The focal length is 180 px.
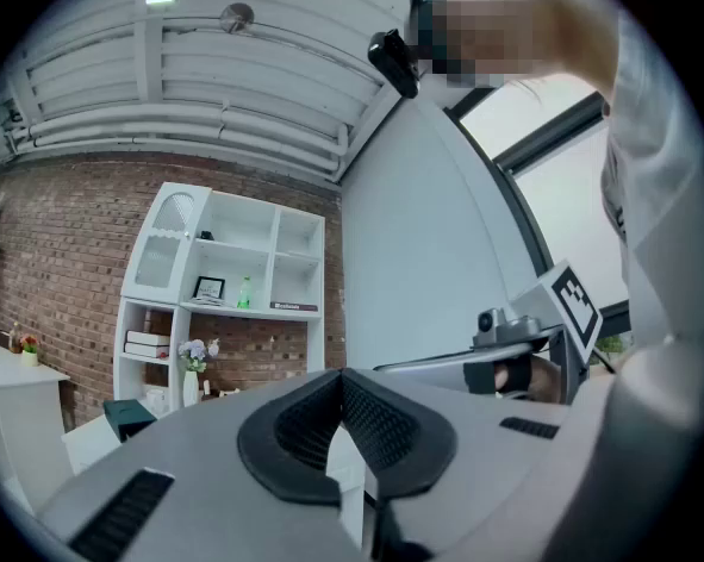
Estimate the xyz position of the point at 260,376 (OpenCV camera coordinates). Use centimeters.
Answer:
(-54.6, 58.2, 92.3)

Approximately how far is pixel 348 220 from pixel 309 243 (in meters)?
0.486

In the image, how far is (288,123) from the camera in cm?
122.0

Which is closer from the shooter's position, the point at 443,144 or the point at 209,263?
the point at 443,144

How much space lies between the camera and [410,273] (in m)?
0.917

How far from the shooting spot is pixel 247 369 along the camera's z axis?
896 mm

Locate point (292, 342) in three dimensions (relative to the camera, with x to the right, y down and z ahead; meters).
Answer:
(-0.385, 0.401, 1.093)

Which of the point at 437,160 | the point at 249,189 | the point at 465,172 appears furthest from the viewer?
the point at 249,189

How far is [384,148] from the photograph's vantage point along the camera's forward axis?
1245mm

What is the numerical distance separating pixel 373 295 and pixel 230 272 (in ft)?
2.947

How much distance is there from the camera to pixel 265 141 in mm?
1079

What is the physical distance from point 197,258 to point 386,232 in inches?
44.01

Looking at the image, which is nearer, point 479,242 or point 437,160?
point 479,242

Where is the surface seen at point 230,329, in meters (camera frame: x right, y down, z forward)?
(-0.721, 0.289, 0.915)

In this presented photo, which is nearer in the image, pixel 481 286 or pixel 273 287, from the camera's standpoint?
pixel 481 286

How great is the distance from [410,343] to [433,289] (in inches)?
11.27

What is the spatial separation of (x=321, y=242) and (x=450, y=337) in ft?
2.827

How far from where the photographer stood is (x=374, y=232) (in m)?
1.221

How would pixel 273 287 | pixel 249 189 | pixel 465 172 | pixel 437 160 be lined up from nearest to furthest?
pixel 465 172 < pixel 437 160 < pixel 273 287 < pixel 249 189

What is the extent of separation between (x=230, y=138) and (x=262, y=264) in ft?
3.410

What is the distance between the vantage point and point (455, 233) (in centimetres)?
72.7

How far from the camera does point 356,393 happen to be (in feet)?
0.275

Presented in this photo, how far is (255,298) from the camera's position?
989 millimetres
